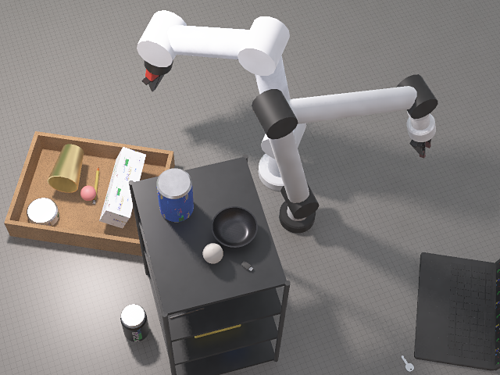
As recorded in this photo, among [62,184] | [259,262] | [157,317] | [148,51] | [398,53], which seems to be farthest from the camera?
[398,53]

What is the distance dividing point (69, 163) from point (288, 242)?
63.9cm

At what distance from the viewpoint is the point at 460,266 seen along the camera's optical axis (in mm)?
2372

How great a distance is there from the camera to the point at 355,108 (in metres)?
2.046

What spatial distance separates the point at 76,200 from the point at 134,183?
0.570 m

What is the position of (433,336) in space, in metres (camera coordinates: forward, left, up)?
(2.269, -0.478, -0.386)

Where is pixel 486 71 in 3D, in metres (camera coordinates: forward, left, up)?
(2.728, -0.737, 0.362)

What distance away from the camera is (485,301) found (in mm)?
2322

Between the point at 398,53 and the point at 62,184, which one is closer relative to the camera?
the point at 62,184

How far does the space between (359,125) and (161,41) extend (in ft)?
2.475

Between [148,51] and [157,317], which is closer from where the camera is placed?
[148,51]

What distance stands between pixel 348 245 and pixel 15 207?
36.06 inches

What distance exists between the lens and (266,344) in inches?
88.49

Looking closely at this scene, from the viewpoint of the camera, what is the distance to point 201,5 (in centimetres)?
283.7

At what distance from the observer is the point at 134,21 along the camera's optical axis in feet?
9.170

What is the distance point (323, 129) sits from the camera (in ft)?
8.540

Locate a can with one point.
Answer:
[43,212]

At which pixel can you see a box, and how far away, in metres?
[119, 188], 2.350 metres

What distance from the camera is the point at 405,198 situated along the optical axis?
2.489 meters
